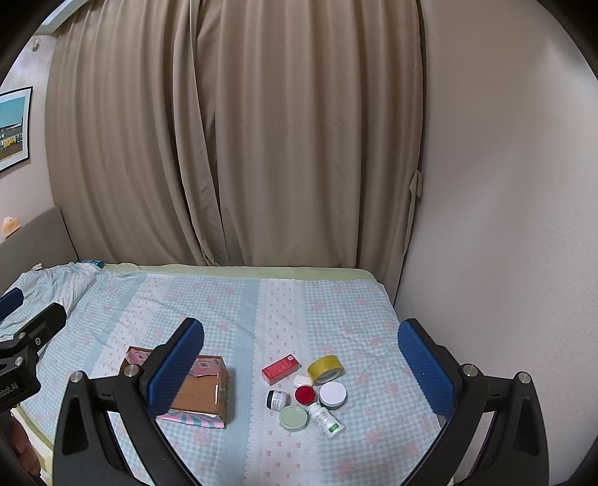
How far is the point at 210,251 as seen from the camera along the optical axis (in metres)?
1.027

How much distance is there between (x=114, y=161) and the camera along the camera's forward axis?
76.6 cm

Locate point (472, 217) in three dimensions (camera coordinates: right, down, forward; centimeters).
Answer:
(53.5, -11.0, 55.8)

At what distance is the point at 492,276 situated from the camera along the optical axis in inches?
18.67

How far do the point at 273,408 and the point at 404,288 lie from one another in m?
0.860

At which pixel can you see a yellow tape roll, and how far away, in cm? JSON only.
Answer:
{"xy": [326, 369], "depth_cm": 50.3}

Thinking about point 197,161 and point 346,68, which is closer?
point 346,68

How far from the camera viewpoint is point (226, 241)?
1.058m

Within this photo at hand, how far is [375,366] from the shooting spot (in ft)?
1.873

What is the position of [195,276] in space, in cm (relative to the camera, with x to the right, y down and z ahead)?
(-44.8, 10.2, 91.3)

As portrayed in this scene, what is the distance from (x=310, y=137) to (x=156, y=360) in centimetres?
86.5

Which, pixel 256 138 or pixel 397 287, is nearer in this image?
pixel 256 138

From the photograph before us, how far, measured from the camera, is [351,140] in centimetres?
80.4

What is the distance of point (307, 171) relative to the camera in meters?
0.857

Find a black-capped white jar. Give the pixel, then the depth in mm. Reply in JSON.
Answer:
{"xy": [277, 399], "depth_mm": 457}

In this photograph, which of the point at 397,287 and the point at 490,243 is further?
the point at 397,287

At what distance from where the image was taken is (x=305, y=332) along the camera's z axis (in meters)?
0.690

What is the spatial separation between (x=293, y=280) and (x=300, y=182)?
392 millimetres

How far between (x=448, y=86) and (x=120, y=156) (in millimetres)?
1391

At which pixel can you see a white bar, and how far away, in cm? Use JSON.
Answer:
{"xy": [302, 381], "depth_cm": 53.5}

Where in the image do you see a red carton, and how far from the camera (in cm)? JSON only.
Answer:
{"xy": [281, 369], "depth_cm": 53.2}

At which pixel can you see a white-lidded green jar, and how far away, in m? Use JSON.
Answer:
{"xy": [332, 394], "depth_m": 0.477}

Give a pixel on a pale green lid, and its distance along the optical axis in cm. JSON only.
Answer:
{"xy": [293, 418], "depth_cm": 43.0}
